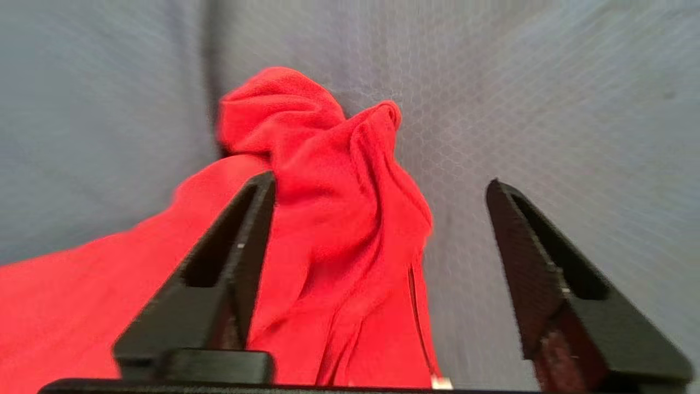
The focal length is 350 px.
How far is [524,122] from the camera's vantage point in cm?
24.3

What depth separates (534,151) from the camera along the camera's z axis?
243mm

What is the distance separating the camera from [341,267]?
204 mm

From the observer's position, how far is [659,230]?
24.1 centimetres

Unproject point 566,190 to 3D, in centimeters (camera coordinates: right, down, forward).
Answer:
(15.0, -0.5, 24.3)

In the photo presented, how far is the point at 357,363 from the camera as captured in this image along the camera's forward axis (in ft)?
0.658

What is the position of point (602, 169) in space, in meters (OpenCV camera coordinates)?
(0.177, -0.020, 0.243)

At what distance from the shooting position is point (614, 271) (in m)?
0.242

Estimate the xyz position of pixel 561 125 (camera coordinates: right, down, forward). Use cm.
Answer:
(14.8, -5.0, 24.4)

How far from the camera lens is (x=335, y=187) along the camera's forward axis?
0.193 meters

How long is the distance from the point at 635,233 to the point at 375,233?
0.187 m

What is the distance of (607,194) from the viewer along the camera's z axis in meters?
0.243

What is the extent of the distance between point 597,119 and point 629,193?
0.056 meters

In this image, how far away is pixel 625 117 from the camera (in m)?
0.244

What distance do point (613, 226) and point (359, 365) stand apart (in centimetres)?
19.9

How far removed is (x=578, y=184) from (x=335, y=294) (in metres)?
0.185

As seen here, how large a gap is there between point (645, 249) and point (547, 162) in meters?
0.092

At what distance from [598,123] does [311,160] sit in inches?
8.06
